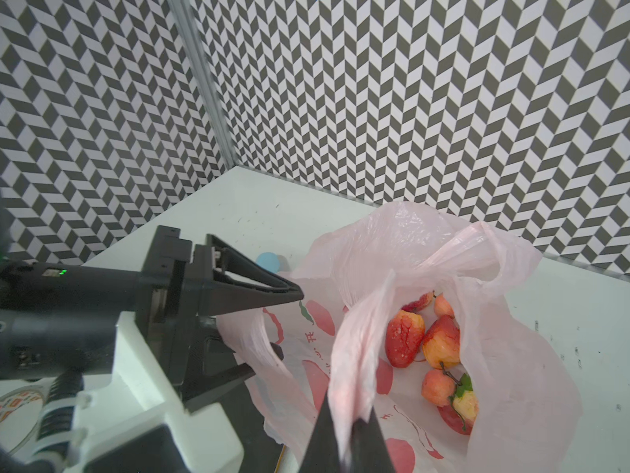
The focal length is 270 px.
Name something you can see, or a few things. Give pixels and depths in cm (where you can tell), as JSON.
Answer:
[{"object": "light-blue blob", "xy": [267, 259]}, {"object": "fake fruits", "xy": [405, 340], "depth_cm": 34.5}]

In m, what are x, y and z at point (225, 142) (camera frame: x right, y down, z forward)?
(-0.264, -0.262, 0.793)

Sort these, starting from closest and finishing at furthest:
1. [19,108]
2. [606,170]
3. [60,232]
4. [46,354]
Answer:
[46,354] → [606,170] → [19,108] → [60,232]

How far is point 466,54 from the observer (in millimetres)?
384

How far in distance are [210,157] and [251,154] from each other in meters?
0.124

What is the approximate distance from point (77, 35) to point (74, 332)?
601 mm

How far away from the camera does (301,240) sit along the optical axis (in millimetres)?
561

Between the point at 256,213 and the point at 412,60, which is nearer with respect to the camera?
the point at 412,60

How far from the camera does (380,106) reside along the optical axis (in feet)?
1.616

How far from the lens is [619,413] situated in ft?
0.976

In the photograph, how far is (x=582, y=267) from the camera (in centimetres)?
45.9

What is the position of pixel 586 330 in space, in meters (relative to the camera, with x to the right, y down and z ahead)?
(0.393, 0.127, 0.368)

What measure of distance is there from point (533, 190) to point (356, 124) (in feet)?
1.090

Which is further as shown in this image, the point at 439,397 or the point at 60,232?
the point at 60,232

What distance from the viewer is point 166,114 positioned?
0.651 metres

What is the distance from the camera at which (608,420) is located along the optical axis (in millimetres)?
294

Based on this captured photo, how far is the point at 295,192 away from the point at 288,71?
0.251 meters

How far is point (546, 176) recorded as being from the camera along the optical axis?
415mm
